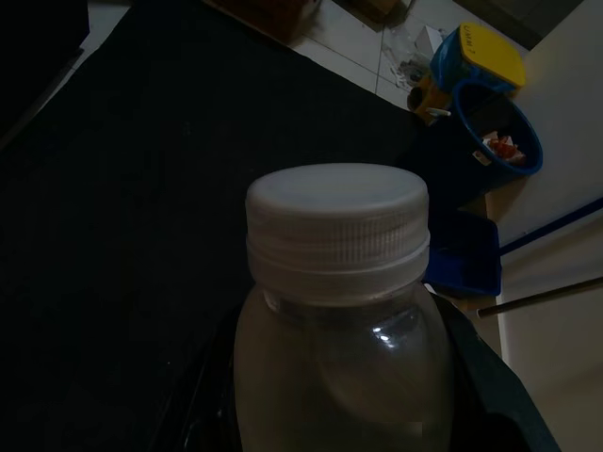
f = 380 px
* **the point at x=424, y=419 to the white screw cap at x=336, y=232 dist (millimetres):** 38
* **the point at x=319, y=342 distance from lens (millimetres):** 63
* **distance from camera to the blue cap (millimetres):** No blue cap visible
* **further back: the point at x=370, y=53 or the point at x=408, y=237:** point at x=370, y=53
